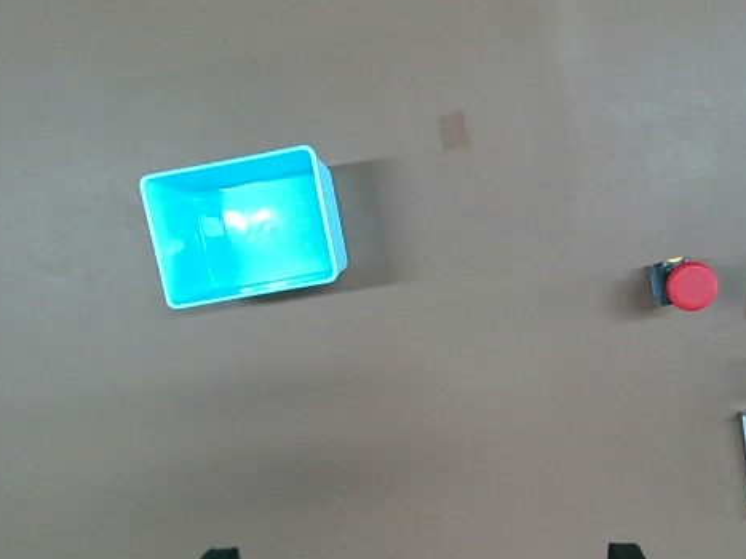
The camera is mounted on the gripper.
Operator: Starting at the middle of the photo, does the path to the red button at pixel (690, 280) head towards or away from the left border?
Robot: Away from.
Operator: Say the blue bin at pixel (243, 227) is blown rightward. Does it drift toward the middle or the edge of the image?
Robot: The middle.
